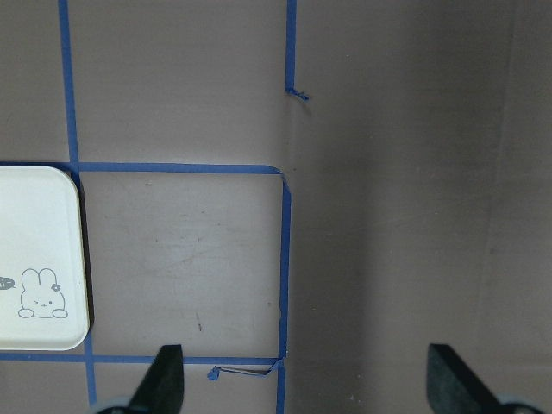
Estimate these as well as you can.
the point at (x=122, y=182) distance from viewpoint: 45.6 cm
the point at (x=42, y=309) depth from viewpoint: 48.3 cm
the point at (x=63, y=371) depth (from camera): 50.1 cm
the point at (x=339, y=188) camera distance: 45.8 cm
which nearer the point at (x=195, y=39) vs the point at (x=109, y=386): the point at (x=195, y=39)
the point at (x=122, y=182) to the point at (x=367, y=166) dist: 27.9 cm
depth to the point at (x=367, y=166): 45.3 cm
